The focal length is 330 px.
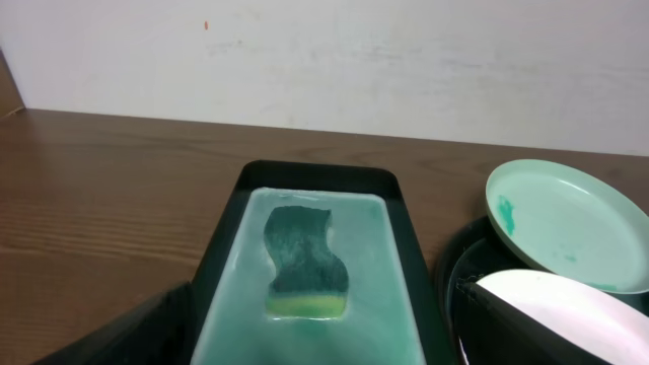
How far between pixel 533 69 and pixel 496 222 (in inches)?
13.75

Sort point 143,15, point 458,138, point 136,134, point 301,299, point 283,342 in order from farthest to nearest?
point 458,138, point 136,134, point 143,15, point 301,299, point 283,342

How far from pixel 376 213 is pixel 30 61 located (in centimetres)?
61.7

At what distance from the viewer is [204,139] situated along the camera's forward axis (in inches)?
21.46

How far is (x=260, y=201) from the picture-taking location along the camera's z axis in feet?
1.318

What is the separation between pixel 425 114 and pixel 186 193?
1.362 ft

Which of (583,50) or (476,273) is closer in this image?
(476,273)

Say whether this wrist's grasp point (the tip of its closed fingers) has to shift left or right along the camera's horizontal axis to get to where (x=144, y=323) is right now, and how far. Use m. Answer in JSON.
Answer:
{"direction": "left", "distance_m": 0.038}

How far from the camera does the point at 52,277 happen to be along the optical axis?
287mm

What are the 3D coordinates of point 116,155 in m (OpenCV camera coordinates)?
(-0.308, -0.041, 0.477)

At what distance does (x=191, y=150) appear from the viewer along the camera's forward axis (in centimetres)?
51.0

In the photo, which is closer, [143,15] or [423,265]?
[423,265]

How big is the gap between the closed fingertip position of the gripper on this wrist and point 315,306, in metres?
0.197

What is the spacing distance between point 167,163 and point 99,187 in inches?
3.51

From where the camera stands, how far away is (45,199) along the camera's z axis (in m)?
0.380

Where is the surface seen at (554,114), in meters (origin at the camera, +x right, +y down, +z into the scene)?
(0.411, -0.126, 0.590)

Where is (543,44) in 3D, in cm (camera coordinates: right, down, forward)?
(34.9, -22.5, 52.5)

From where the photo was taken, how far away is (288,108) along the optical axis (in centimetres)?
57.7

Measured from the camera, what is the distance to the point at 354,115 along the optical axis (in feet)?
1.918

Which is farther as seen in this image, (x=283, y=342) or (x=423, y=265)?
(x=423, y=265)

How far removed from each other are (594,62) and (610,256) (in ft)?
1.225

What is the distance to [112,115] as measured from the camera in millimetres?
593

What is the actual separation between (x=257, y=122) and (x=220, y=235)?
307 millimetres

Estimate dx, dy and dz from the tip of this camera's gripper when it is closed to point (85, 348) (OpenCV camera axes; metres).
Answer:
(-0.042, -0.004, -0.037)

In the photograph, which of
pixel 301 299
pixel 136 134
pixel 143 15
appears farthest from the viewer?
pixel 136 134

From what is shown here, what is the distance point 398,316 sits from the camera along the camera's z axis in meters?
0.277

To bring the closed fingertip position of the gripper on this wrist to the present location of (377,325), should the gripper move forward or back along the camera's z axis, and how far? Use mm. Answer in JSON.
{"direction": "forward", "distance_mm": 173}
